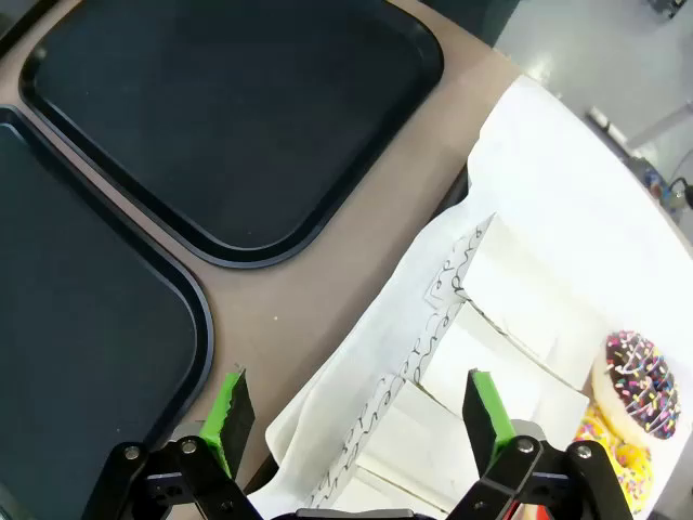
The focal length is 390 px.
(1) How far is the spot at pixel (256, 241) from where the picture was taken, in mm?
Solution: About 251 mm.
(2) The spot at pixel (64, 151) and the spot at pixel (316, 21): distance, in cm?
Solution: About 23.6 cm.
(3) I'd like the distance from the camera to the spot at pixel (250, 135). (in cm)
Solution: About 26.4 cm.
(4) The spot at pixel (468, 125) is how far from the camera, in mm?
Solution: About 288 mm.
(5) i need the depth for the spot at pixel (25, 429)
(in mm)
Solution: About 204 mm.
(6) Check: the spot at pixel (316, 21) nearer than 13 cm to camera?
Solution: No.
